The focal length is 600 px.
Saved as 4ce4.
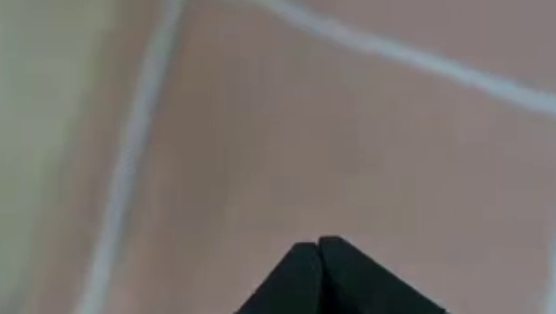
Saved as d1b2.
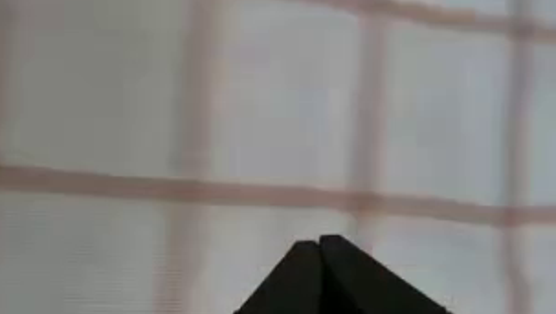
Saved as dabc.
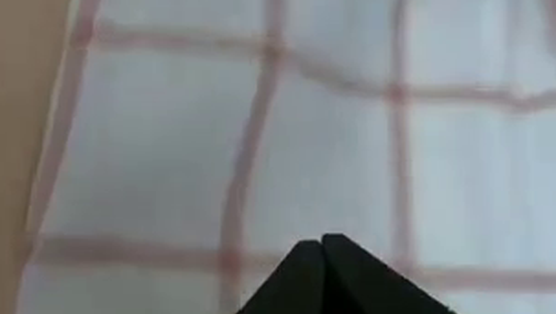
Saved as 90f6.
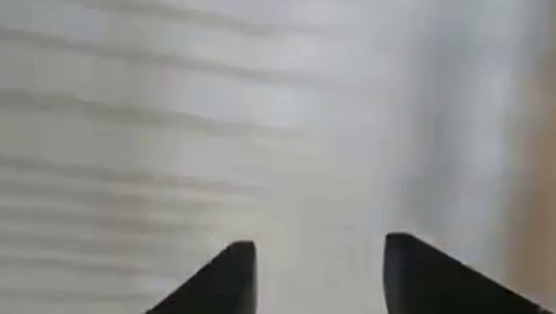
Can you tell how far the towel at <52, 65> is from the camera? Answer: About 8.3 in.
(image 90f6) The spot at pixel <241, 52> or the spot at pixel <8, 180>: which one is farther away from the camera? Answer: It's the spot at pixel <241, 52>.
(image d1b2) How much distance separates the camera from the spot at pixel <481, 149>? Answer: The spot at pixel <481, 149> sits about 8.2 in away.
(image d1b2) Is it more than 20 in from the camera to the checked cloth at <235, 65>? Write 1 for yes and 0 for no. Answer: 0
